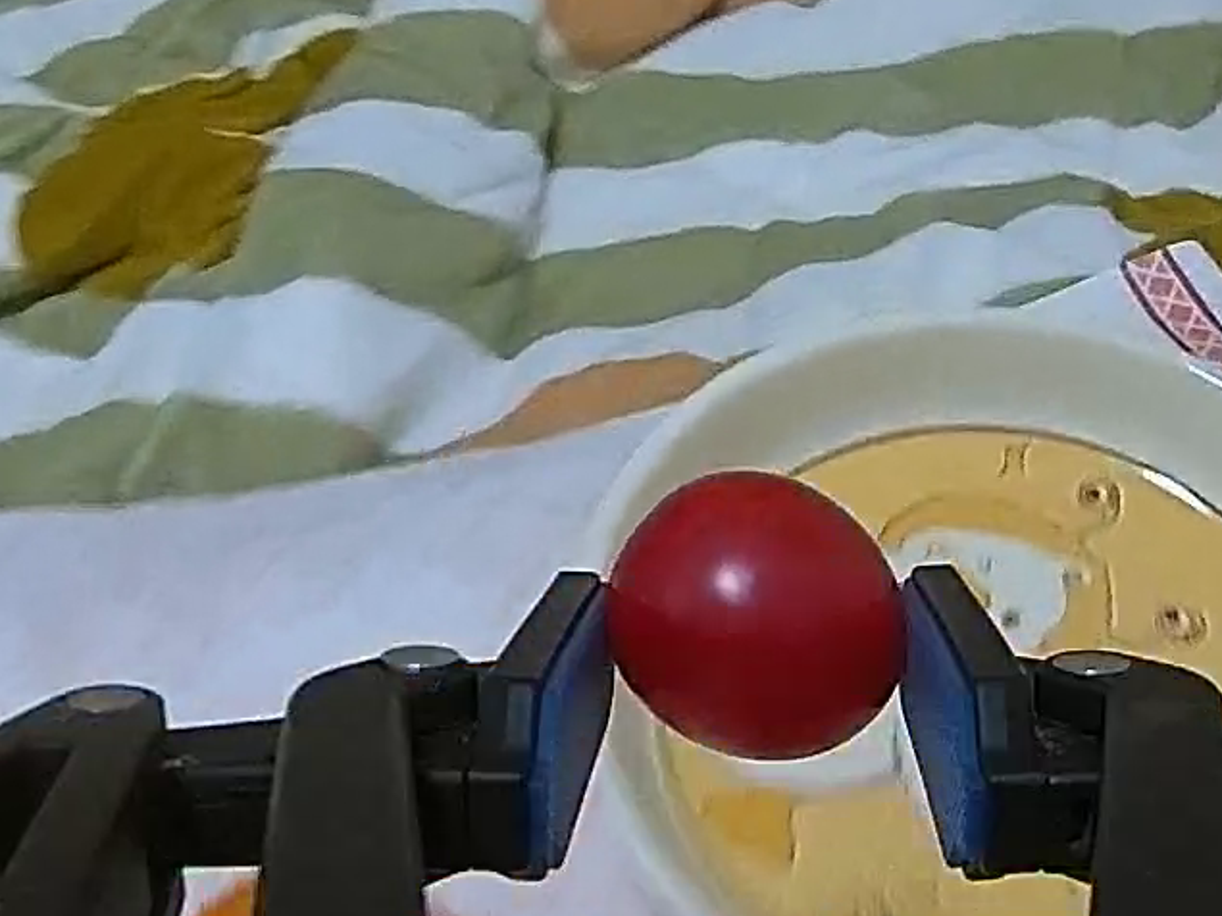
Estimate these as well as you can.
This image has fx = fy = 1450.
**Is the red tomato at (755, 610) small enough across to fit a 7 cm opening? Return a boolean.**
True

